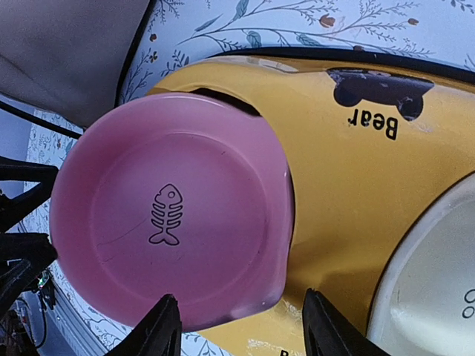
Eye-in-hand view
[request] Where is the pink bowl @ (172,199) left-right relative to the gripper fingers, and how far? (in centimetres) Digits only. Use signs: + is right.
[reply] -3.8
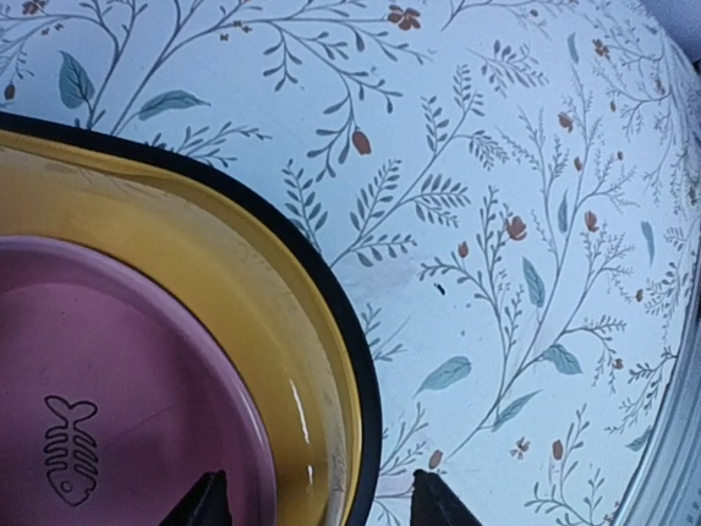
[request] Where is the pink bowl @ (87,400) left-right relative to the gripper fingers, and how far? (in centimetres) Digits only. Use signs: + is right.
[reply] -6.8
